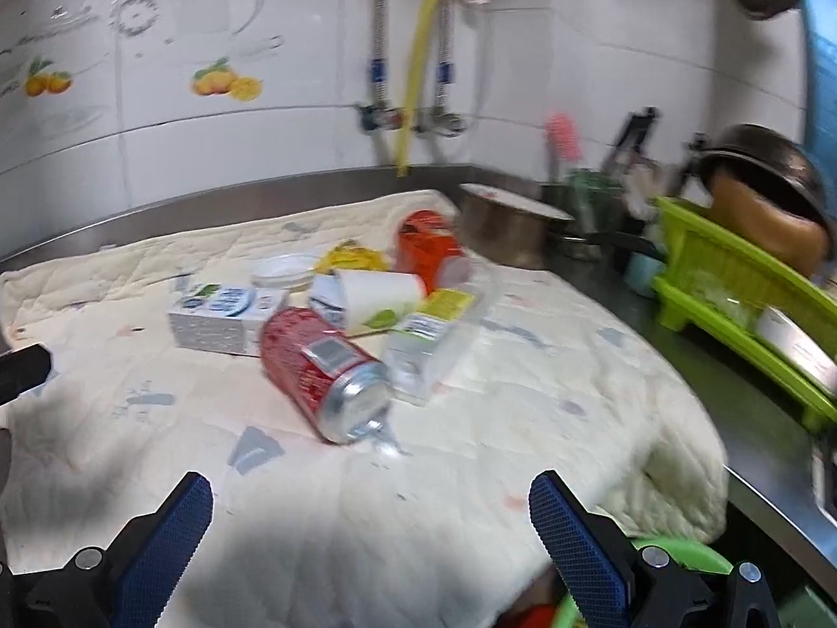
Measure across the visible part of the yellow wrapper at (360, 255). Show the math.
Actual size ≈ 7.2 cm
Edges: (321, 257), (383, 255)
Size in the image = √((383 - 321)² + (257 - 255)²) = 62 px
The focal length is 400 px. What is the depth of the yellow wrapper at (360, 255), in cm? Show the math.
Distance = focal length × actual size / size in the image = 400 × 7.2 / 62 = 46.5 cm
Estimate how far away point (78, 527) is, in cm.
20.2
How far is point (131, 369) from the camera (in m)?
0.341
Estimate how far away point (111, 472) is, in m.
0.244
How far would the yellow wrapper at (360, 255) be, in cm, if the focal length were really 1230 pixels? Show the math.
Distance = focal length × actual size / size in the image = 1230 × 7.2 / 62 = 142.8 cm
